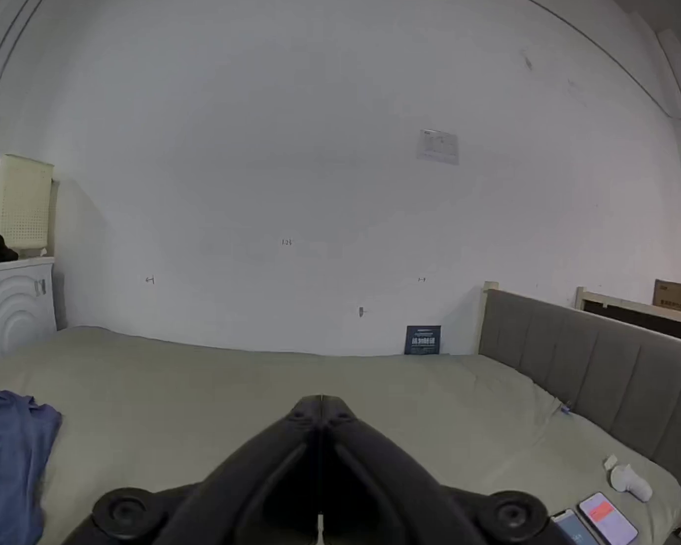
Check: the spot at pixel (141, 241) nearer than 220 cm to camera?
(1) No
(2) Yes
(2) Yes
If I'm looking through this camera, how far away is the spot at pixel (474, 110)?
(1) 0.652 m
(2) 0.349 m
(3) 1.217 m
(3) 1.217 m
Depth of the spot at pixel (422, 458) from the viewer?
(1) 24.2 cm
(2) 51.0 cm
(2) 51.0 cm
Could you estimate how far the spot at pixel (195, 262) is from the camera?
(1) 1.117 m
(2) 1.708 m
(1) 1.117 m
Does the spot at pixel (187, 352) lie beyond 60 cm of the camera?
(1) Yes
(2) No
(1) Yes
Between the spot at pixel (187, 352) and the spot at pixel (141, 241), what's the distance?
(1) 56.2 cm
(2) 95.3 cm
(1) 56.2 cm
